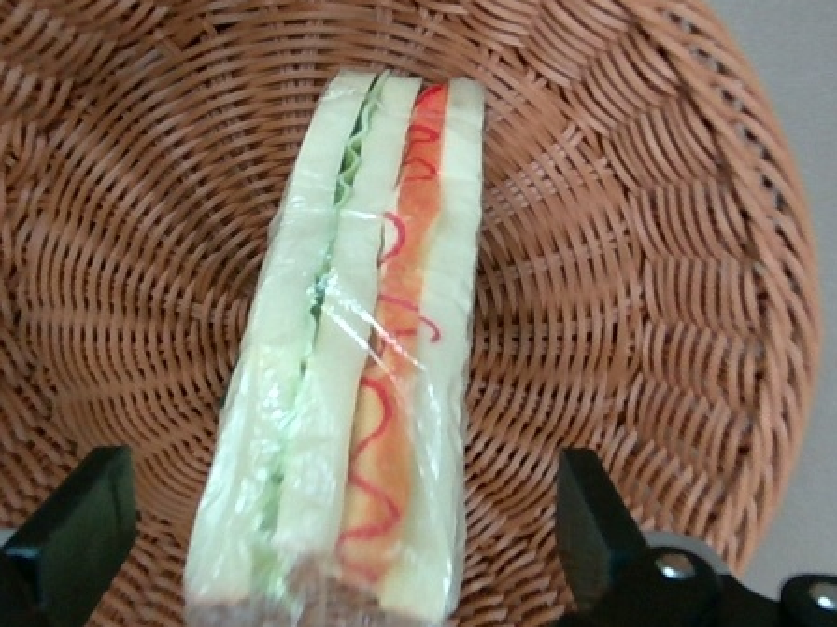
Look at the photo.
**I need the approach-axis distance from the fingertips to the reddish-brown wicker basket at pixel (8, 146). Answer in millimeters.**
87 mm.

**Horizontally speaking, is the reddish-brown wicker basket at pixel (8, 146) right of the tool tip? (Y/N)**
N.

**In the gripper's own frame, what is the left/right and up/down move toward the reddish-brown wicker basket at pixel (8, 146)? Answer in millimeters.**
Left by 118 mm, up by 66 mm.

